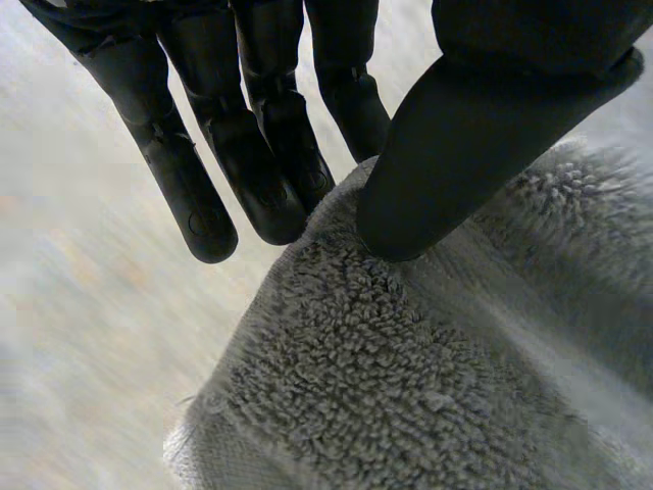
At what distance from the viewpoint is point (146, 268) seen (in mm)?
615

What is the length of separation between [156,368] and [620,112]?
112.1 cm

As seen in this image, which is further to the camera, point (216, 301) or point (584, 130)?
point (584, 130)

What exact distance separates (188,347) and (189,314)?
0.05 metres

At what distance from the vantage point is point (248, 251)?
0.66m

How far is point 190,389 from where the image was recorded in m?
0.61

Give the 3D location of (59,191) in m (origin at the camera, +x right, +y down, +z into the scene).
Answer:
(-0.400, -0.085, 0.593)

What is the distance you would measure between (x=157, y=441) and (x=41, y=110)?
1.721 ft

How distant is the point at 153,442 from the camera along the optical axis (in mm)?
588

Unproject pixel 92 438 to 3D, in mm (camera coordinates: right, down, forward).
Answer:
(-337, 272, 568)

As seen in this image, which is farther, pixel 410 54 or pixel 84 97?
pixel 410 54

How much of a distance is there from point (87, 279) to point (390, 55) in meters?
0.67

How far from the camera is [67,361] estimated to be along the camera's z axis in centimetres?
57.3

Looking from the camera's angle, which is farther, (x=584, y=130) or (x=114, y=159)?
(x=584, y=130)

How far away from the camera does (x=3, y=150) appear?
57.6 centimetres

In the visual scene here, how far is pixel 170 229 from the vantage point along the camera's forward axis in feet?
2.07

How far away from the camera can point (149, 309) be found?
0.61 meters

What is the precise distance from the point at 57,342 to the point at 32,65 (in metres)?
0.41

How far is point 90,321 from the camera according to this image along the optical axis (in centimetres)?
58.7

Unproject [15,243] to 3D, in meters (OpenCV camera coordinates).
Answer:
(-0.450, -0.007, 0.573)

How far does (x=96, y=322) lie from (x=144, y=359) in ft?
0.29
